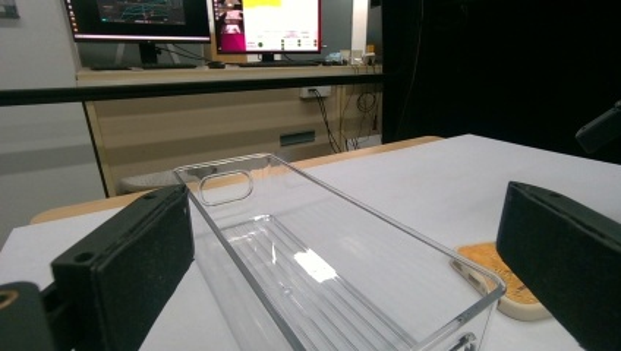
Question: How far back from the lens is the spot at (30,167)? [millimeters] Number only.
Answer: 1121

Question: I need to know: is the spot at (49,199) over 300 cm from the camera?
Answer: No.

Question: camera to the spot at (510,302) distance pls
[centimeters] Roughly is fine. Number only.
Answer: 22

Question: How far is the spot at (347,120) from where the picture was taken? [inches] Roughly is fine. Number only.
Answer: 73

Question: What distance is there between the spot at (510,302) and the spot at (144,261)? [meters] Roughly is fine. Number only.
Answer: 0.24

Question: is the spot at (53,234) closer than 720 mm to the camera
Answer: Yes.

